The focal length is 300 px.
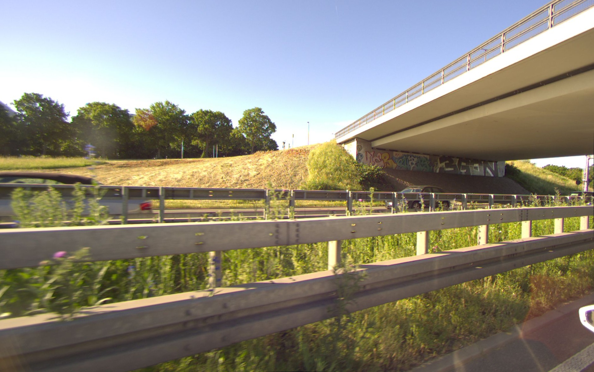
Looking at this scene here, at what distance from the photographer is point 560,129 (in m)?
21.8

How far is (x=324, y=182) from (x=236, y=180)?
761 centimetres

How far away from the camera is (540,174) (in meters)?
57.7

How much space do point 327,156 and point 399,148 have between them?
38.6 feet

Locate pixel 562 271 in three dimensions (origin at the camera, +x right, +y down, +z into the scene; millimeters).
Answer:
(4298, 1310, 4977)

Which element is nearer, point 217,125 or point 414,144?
point 414,144

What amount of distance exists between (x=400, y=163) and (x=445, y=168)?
964 centimetres

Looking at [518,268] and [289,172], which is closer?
[518,268]

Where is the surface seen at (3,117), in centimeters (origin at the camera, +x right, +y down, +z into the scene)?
(-6438, -1484, 6628)

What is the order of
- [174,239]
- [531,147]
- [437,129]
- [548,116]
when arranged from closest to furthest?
[174,239] < [548,116] < [437,129] < [531,147]

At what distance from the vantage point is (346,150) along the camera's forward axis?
38559mm

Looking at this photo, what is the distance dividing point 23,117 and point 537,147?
88799 mm

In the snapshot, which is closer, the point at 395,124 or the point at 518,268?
the point at 518,268

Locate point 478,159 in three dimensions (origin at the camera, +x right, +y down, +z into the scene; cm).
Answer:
(2889, -446, 4919)

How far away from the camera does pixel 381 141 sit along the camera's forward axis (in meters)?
32.7

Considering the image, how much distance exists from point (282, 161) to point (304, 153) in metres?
3.95

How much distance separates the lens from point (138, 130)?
6552 centimetres

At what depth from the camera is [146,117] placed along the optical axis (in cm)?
6687

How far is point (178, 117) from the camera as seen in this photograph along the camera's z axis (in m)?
70.0

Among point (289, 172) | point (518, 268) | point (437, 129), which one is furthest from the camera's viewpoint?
point (289, 172)

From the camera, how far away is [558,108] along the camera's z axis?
15.8 metres

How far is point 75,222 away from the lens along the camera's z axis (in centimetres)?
356

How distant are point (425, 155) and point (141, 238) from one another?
4273 cm
